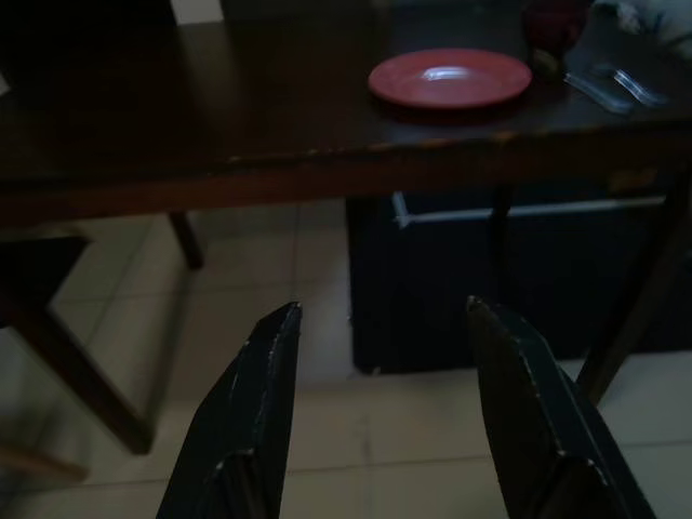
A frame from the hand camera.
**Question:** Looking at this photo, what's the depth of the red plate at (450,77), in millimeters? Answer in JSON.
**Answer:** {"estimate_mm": 557}

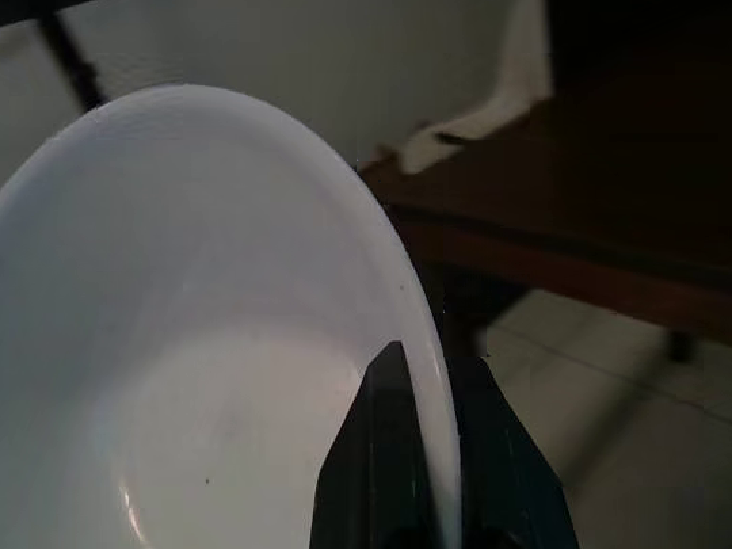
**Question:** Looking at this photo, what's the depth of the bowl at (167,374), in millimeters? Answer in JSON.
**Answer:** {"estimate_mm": 136}

